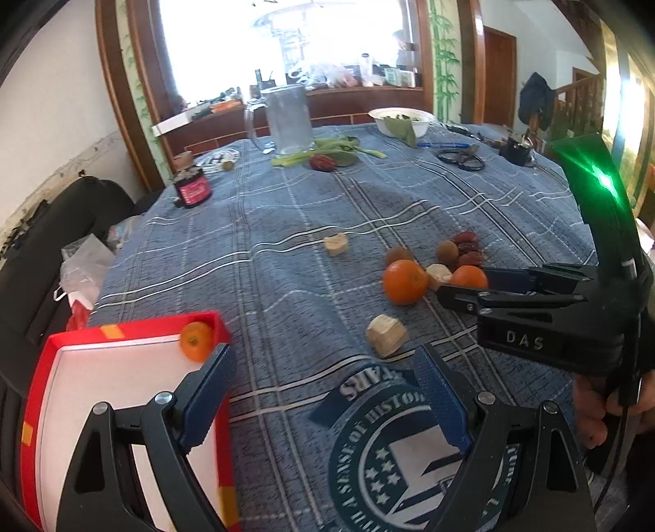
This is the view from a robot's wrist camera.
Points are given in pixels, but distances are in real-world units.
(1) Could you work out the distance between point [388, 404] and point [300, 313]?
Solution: Close to 9.3 cm.
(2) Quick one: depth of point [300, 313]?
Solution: That's 19.1 cm.
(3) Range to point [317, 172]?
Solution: Around 36.7 cm.
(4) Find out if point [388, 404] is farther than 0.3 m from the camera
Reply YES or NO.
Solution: NO.
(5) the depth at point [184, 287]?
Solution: Approximately 23.5 cm.
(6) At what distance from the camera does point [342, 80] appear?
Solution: That's 74.9 cm.
